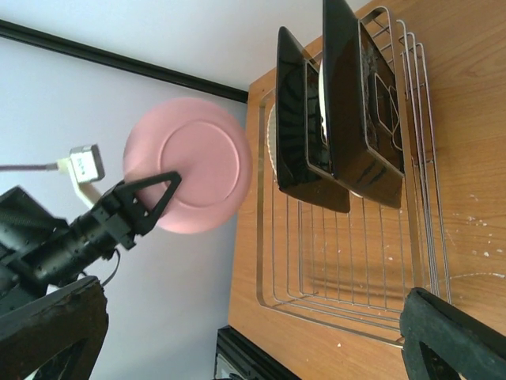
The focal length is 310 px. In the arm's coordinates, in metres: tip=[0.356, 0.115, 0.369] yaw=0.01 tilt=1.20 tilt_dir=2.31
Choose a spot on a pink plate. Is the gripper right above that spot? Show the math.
Pink plate: at (188, 136)
Where the gripper would land: right of the picture
Gap right in the picture: about -0.286 m
Gap up in the picture: about 0.189 m
Picture right, in the arm's axes = (cos(yaw), sin(yaw)) = (cos(0.01), sin(0.01)) = (1.000, 0.010)
Picture up, in the arm's axes = (-sin(yaw), cos(yaw)) = (-0.010, 1.000)
Move = gap right * picture right + gap up * picture up = -0.286 * (1.000, 0.010) + 0.189 * (-0.010, 1.000) = (-0.288, 0.186) m
Goal = tip + move = (0.356, 0.115) + (-0.288, 0.186) = (0.068, 0.301) m
Length of the move = sqrt((-0.288)^2 + 0.186^2) = 0.343 m
Lined up (within 0.02 m)? 0.343 >= 0.02, so no
